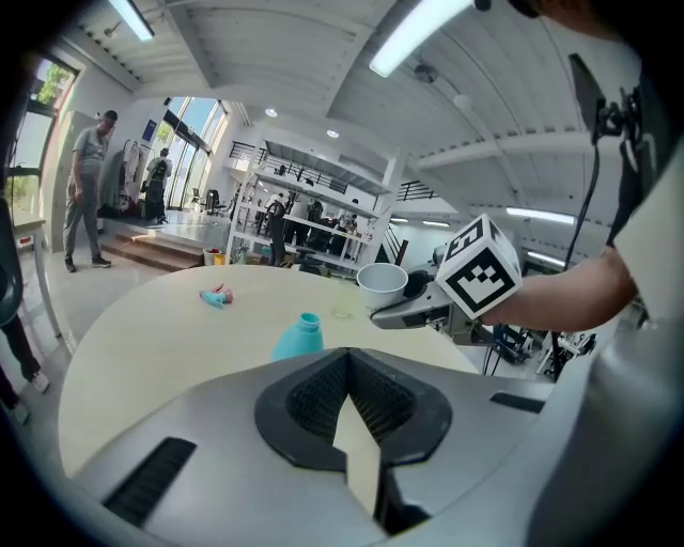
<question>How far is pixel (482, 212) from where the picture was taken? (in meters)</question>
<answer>About 3.095 m</answer>
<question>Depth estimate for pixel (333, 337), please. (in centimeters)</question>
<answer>About 38.2 cm</answer>
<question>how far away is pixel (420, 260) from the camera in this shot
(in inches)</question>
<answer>About 234.5 in</answer>
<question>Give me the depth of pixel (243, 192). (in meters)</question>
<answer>About 1.559 m</answer>
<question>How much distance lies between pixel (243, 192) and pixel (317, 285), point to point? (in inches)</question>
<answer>About 65.1 in</answer>
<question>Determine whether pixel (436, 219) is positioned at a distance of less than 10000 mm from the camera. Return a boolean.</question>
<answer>True</answer>
